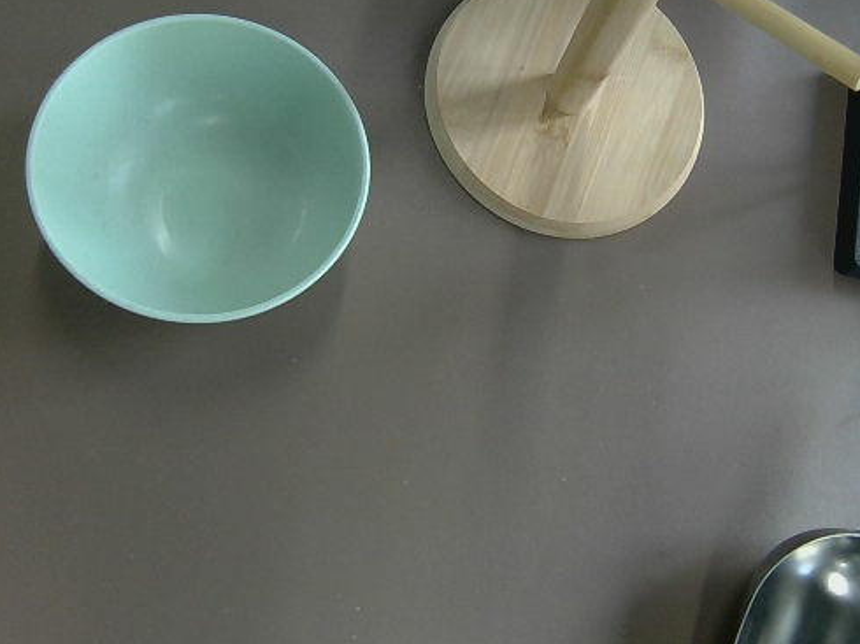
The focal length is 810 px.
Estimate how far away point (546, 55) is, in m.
0.42
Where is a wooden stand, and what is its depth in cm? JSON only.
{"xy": [567, 102], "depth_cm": 40.7}
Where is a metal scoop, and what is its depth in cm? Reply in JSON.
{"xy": [841, 630], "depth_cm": 37.7}
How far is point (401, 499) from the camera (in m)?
0.38
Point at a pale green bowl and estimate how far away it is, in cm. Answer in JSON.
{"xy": [199, 164], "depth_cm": 38.0}
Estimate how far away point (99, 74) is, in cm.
33.9
